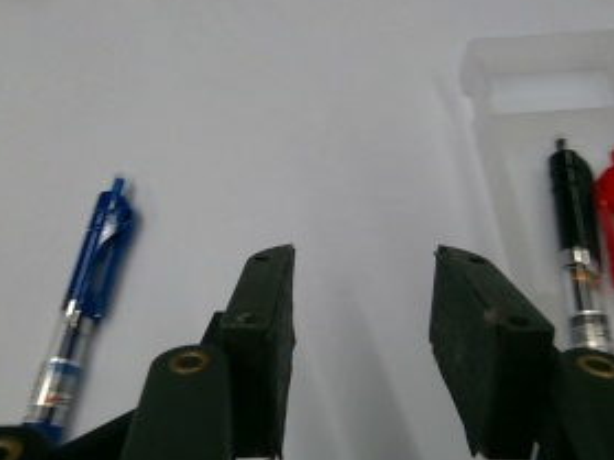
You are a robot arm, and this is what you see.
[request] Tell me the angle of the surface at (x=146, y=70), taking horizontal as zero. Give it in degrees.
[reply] 0
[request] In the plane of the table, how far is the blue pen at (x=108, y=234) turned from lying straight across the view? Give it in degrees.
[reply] 84
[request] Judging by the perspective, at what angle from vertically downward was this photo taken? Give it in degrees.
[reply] 28
